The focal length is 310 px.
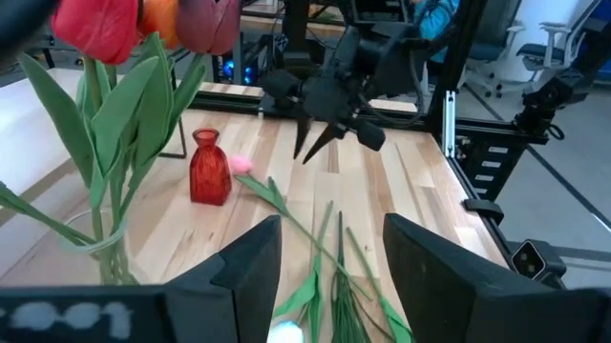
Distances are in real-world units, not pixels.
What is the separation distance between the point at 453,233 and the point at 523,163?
248.7cm

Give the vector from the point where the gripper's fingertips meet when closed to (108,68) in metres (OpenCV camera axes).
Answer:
(-0.119, -0.077, 0.058)

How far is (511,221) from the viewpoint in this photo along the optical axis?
1.849m

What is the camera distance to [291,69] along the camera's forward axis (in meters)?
0.645

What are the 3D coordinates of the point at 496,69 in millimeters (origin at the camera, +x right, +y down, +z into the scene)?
(2114, -1177, 3415)

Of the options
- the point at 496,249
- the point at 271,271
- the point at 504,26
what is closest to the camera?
the point at 271,271

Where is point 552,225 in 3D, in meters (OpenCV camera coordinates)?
(1.478, 0.308, 1.845)

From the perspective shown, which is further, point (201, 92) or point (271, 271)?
point (201, 92)

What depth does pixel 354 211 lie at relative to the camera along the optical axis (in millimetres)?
492

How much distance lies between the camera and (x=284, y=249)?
41.7 centimetres

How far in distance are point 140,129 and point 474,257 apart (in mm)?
201

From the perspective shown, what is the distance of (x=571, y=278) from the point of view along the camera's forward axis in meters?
1.521

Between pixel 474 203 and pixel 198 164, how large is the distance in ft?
1.489

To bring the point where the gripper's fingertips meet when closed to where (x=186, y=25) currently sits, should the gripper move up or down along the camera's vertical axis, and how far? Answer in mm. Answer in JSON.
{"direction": "up", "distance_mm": 108}

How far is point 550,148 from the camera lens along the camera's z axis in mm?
2633

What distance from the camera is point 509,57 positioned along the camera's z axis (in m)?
3.325

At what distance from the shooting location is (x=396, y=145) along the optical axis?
27.12 inches

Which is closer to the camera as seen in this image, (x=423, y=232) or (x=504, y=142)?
(x=423, y=232)

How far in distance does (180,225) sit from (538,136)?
81.5 centimetres

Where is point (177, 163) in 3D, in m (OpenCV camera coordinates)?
(-0.236, -0.020, 0.558)

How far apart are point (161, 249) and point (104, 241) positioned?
0.577ft

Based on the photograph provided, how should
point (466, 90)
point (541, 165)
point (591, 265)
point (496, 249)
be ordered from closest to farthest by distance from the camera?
1. point (496, 249)
2. point (591, 265)
3. point (541, 165)
4. point (466, 90)

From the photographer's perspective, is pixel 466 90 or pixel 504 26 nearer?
pixel 504 26

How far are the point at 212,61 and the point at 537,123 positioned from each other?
2381mm

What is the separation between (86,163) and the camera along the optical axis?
20.9cm

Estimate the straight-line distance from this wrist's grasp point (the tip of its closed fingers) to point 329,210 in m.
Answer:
0.382

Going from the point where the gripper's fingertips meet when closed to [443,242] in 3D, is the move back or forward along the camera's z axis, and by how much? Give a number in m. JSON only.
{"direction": "back", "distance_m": 0.028}
